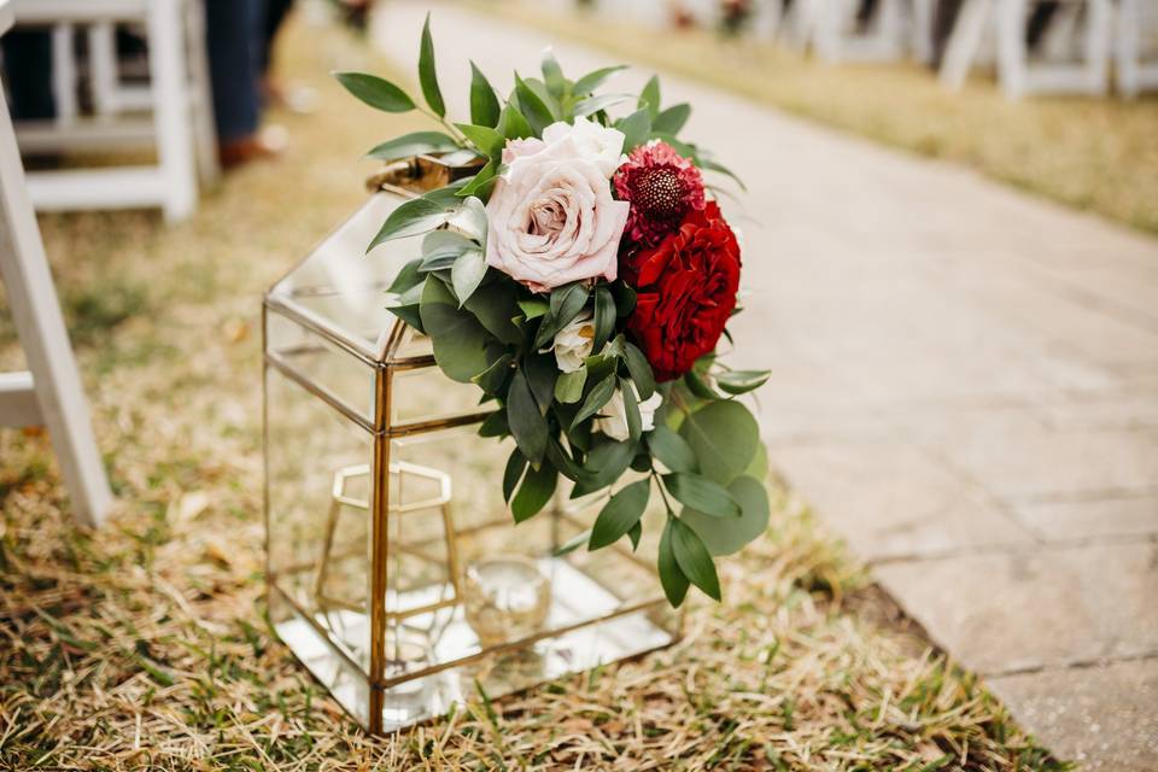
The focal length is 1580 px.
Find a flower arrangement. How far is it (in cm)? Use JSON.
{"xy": [588, 306], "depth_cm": 89.6}
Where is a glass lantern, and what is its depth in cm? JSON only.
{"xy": [417, 506], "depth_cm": 99.0}
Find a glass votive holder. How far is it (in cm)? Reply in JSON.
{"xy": [506, 598], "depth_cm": 103.7}
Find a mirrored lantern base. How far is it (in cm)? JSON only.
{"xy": [458, 651], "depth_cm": 102.3}
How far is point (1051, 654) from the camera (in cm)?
111.3
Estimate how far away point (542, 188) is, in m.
0.88
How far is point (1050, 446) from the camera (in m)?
1.44
